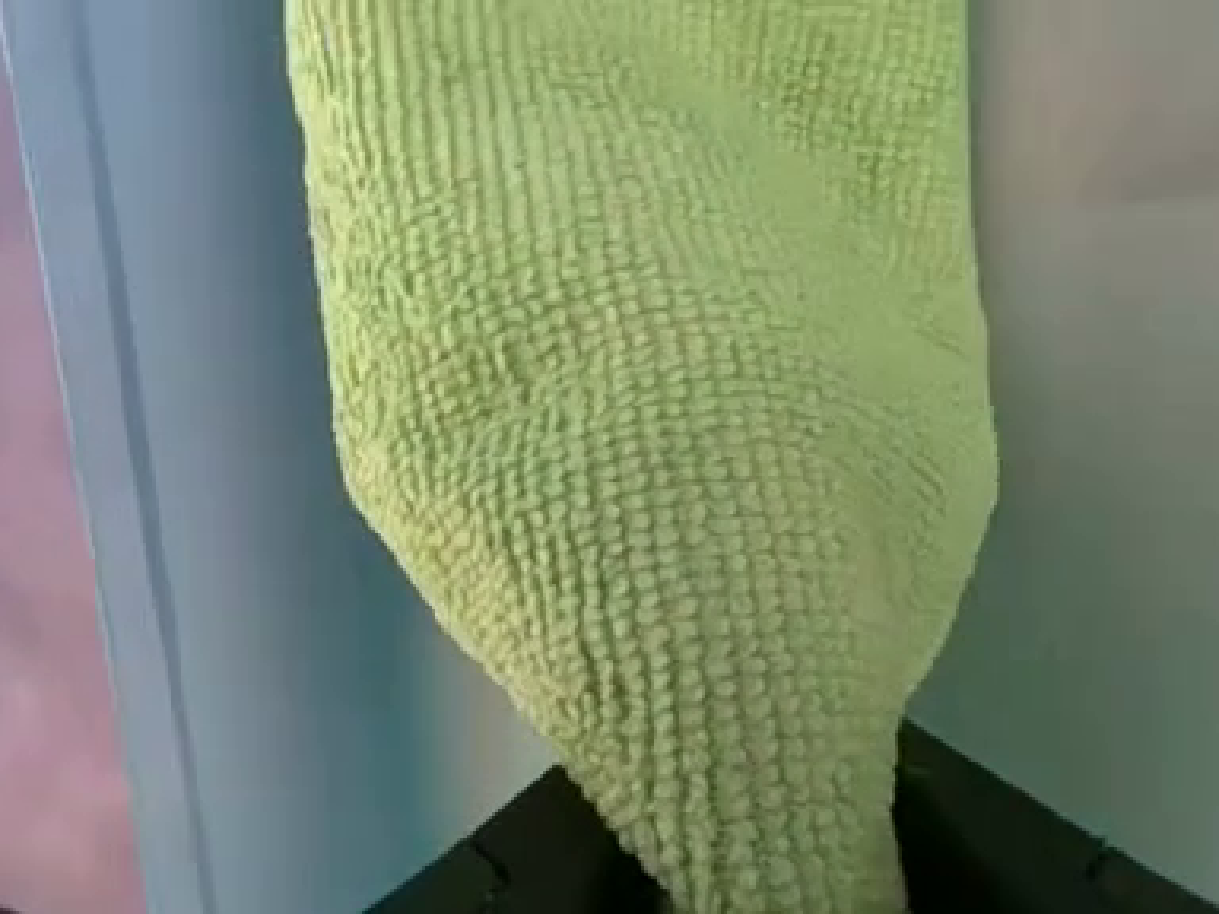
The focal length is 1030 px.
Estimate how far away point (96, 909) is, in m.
1.882
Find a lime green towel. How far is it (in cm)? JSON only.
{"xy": [642, 185], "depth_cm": 10.0}
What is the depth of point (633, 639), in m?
0.083
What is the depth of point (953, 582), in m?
0.106
